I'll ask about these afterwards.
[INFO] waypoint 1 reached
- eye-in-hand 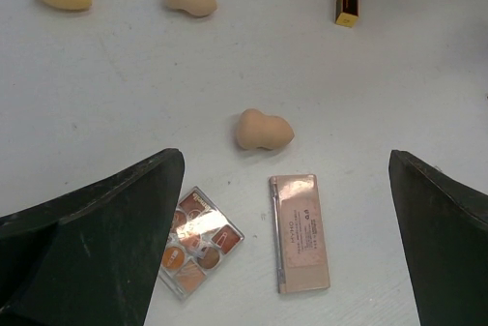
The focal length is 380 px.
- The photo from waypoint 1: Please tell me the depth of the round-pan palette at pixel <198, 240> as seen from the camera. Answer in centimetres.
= 32.9
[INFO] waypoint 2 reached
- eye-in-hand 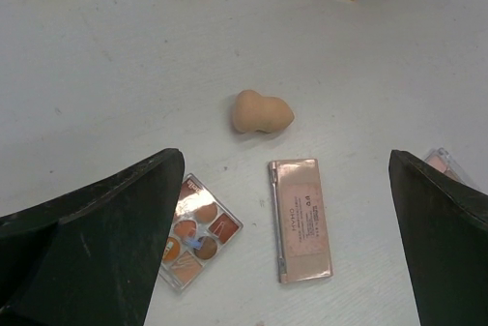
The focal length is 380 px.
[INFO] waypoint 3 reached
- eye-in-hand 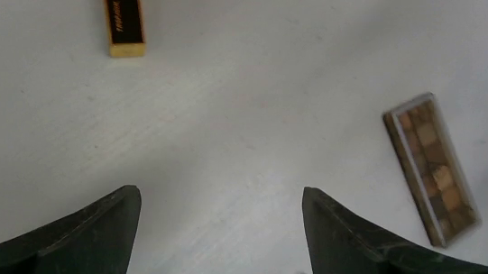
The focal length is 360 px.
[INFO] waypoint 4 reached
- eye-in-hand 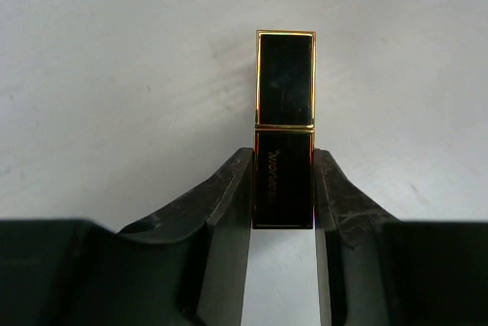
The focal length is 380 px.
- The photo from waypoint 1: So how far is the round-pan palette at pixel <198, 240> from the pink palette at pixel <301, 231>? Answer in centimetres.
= 9.2
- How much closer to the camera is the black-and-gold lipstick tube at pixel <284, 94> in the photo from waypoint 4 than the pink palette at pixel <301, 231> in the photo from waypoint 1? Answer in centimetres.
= 21.4
